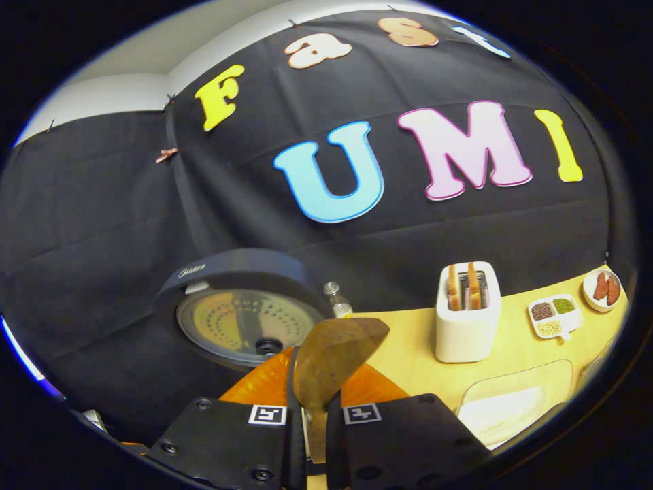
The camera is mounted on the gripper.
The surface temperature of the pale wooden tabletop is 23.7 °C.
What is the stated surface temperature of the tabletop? The stated surface temperature of the tabletop is 23.7 °C.
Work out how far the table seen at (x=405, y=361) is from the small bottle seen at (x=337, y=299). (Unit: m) 0.25 meters.
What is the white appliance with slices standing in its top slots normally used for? It is normally used for toasting slices of bread.
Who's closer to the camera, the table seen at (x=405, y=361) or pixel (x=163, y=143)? The table seen at (x=405, y=361).
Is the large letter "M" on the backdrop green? No, the large letter "M" is pink.
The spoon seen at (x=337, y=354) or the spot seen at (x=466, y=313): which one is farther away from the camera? The spot seen at (x=466, y=313).
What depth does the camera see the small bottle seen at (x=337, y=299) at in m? 0.54 meters.
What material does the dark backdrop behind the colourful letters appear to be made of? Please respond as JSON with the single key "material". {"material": "fabric"}
